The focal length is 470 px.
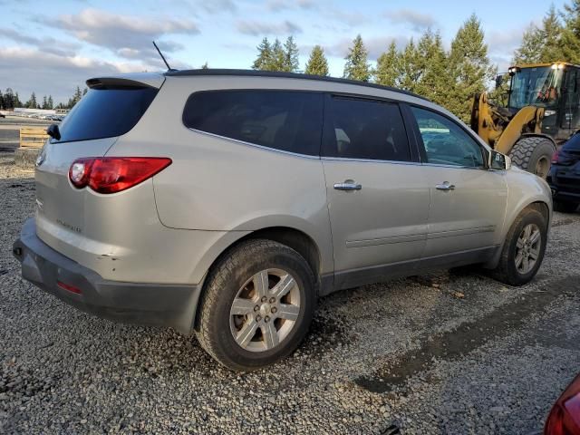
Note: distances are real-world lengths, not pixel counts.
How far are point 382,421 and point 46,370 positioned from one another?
78.0 inches

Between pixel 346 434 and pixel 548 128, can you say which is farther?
pixel 548 128

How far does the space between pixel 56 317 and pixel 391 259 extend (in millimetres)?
2568

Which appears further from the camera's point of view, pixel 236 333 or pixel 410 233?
pixel 410 233

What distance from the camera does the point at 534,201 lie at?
4.78 meters

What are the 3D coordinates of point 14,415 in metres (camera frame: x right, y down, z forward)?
(-1.40, 1.00, 2.40)

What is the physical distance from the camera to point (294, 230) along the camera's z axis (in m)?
3.06

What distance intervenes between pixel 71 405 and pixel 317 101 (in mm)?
2394

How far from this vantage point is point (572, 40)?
3628 cm

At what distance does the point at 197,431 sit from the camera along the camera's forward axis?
238 cm

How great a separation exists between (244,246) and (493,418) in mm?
1679

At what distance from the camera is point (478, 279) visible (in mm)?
4977

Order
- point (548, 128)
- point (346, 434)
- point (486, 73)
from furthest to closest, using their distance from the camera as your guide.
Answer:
point (486, 73) → point (548, 128) → point (346, 434)

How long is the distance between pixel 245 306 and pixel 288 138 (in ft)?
3.65

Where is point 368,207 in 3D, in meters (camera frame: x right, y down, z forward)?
(0.55, -0.07, 3.36)

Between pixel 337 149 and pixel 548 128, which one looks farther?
pixel 548 128

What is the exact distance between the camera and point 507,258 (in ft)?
15.3

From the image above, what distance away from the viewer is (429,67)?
47.4 m

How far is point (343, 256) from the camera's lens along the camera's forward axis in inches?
131

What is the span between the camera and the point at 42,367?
113 inches

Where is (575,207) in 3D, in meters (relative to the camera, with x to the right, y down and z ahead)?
(5.61, -0.20, 9.32)

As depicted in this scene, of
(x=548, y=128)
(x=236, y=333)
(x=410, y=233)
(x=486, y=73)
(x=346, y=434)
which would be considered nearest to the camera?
(x=346, y=434)

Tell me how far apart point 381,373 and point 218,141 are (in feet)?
5.77
